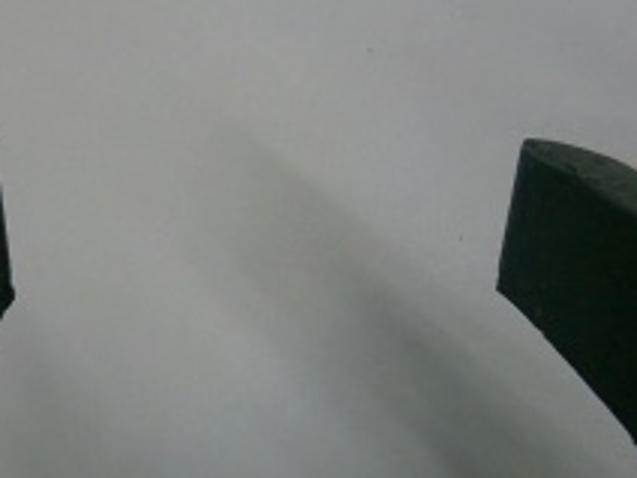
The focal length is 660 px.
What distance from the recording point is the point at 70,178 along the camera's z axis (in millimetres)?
175

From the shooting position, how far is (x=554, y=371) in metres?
0.143

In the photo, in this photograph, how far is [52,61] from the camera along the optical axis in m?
0.193

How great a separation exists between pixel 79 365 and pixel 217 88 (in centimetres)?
8.4

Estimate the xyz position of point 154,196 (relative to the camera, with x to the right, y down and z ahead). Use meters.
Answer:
(-0.044, -0.011, 0.170)

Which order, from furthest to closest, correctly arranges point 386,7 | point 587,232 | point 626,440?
point 386,7
point 626,440
point 587,232

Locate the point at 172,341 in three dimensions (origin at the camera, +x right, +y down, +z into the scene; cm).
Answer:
(-3.5, 2.4, 15.4)

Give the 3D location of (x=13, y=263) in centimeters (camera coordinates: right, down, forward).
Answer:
(-8.2, 0.7, 16.7)

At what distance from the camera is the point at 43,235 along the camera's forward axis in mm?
169

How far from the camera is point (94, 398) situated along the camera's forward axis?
0.494 feet

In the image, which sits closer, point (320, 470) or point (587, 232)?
point (587, 232)

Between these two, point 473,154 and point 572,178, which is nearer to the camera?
point 572,178

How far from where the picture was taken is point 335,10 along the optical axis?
0.187 metres

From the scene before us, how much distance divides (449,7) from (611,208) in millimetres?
113

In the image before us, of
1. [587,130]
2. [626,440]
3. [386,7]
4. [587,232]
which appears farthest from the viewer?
[386,7]

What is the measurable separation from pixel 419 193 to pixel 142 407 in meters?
0.082

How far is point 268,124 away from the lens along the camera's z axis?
17.5 centimetres

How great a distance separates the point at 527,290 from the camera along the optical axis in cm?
10.5

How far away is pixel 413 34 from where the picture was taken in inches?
7.10

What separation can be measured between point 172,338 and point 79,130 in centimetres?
7.0

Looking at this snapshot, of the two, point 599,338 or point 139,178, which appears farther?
point 139,178

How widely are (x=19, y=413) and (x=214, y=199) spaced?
0.233ft

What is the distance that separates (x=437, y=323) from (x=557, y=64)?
0.242 ft
